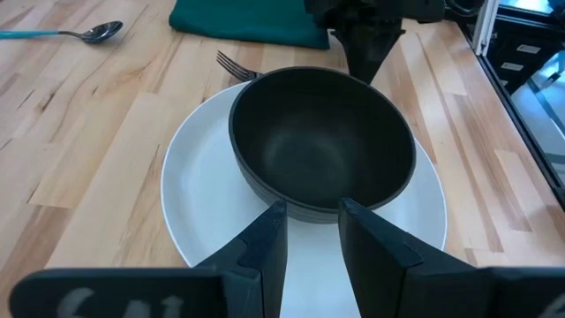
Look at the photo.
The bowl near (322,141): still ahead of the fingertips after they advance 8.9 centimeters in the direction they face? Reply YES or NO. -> YES.
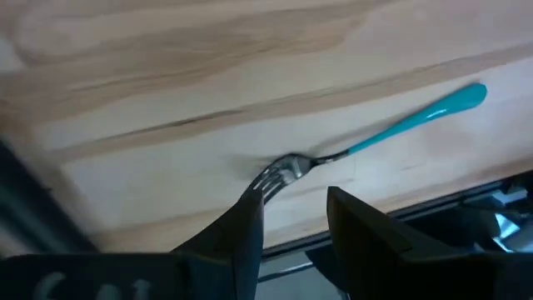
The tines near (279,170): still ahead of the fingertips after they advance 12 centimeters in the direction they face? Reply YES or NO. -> NO.
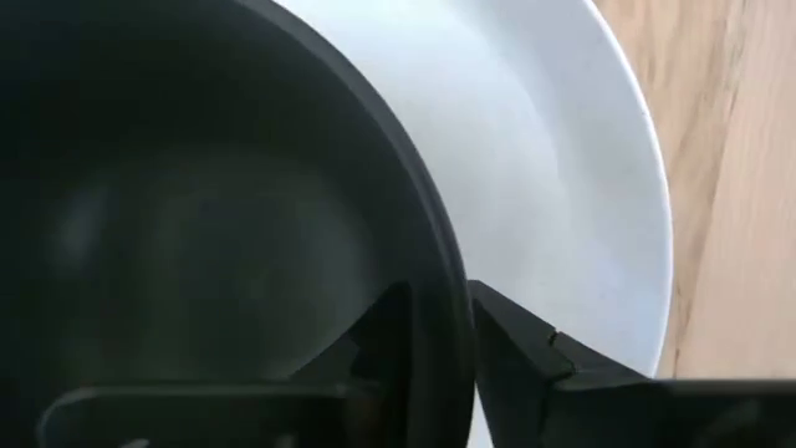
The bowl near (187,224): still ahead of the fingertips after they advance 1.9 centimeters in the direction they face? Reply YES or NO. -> YES.
